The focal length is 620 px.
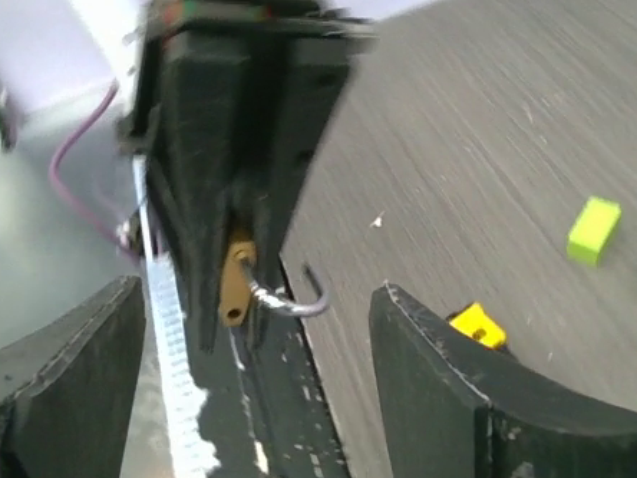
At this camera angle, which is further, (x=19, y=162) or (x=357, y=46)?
(x=19, y=162)

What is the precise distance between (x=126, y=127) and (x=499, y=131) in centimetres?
47.9

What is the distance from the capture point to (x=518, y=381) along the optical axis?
0.09m

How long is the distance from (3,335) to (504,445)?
0.64 metres

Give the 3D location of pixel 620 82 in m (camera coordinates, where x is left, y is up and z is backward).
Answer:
(-0.312, 0.163, -0.661)

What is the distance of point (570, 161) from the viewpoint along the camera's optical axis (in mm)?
609

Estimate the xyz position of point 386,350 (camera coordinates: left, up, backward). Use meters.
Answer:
(-0.013, -0.023, -0.129)

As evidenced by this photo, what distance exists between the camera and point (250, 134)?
227mm

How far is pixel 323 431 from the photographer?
488 millimetres

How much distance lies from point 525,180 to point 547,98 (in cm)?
12.0

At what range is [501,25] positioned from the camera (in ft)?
2.49

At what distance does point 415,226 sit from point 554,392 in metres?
0.52

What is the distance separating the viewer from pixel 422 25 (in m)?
0.79

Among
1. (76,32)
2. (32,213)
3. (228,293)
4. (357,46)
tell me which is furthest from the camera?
(76,32)

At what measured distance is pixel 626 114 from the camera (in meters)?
0.63

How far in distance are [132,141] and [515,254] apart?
15.43 inches

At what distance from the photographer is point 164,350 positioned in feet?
1.84

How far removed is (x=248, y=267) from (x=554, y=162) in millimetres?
461

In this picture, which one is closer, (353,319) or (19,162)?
(353,319)

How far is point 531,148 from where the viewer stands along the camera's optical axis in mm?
629

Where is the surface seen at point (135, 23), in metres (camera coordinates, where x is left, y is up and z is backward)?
(0.156, 0.182, -0.507)

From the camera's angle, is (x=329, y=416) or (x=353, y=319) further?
(x=353, y=319)

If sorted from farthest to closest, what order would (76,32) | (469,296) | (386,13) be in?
(386,13)
(76,32)
(469,296)
